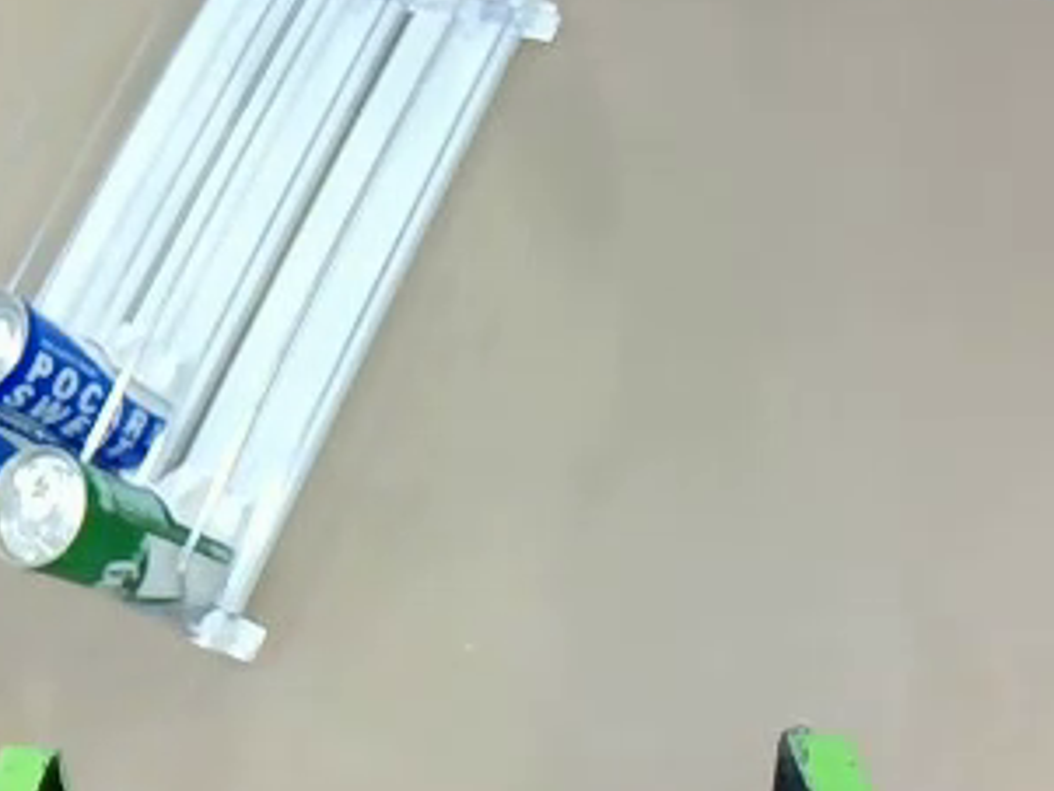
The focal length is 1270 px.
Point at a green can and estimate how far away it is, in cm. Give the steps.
Position in the image: (68, 519)
Edges: (91, 583), (125, 480)
Size in the image = sqrt((125 - 91)**2 + (583 - 480)**2) = 108 px
Real size ~ 4.7 cm
Distance from the camera = focal length * real size / size in the image = 1270 * 4.7 / 108 = 55.3 cm
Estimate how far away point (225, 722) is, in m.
0.605
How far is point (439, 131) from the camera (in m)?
0.670
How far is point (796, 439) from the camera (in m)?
0.559
